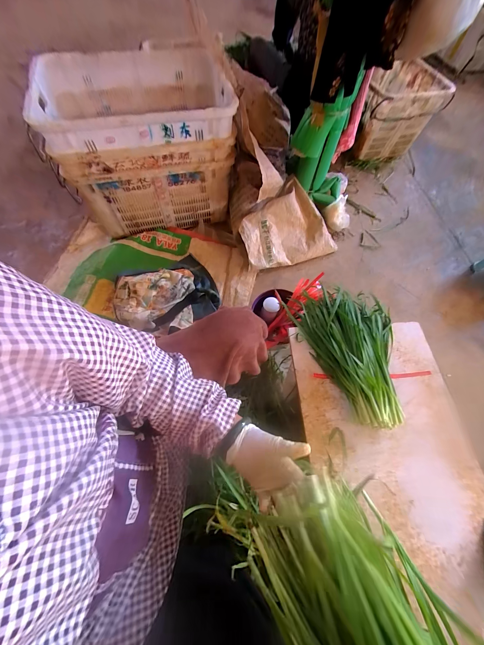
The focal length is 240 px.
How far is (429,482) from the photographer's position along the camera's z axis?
1.794 ft

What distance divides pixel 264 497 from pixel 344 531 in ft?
0.426

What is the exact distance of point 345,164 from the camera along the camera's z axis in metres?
1.739

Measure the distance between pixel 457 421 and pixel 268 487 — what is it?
0.567 metres

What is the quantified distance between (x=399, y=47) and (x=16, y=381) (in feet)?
4.237

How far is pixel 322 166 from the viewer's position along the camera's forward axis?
1.200m

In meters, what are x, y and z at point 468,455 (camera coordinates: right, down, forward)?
(0.552, 0.324, 0.576)

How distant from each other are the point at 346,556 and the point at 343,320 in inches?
20.30

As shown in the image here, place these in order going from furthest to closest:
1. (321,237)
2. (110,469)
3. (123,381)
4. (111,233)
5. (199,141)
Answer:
(321,237) → (111,233) → (199,141) → (123,381) → (110,469)

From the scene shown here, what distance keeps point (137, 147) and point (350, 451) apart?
1.101m

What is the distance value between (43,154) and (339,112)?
3.695 ft

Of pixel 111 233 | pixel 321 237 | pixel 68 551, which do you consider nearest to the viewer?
pixel 68 551

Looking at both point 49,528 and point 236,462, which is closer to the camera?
point 49,528

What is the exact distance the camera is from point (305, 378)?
2.096 ft

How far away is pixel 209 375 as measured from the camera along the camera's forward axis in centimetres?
46.5

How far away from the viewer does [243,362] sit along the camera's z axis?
20.40 inches

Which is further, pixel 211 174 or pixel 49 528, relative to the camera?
pixel 211 174

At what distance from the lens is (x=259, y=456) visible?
36.8 centimetres

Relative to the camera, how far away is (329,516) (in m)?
0.283

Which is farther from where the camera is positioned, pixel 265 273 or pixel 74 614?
pixel 265 273

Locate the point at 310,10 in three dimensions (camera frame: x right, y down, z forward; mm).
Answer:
(367, -1682, 1273)

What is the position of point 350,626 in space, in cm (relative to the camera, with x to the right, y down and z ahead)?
(10.8, 30.2, 23.4)

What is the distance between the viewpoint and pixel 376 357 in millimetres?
621
